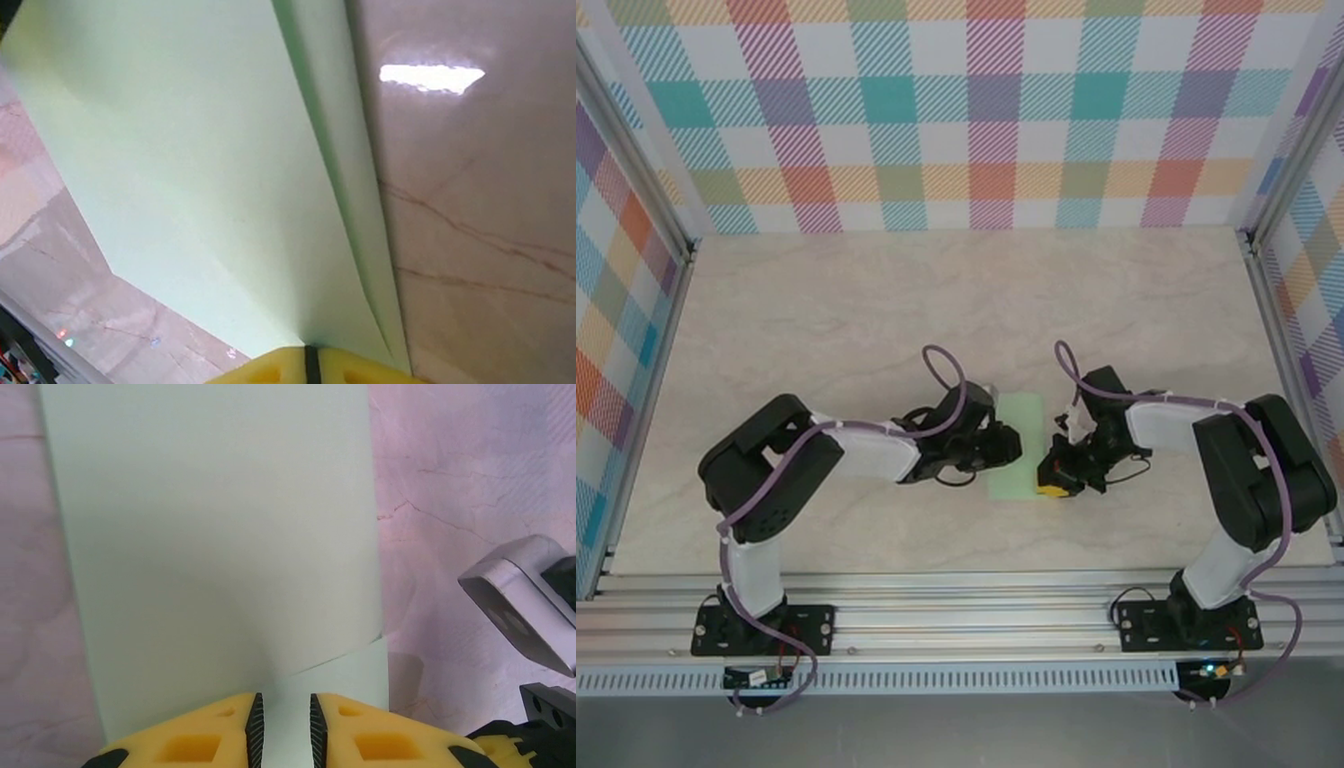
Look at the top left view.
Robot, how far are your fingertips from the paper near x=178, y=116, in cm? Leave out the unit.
5.0

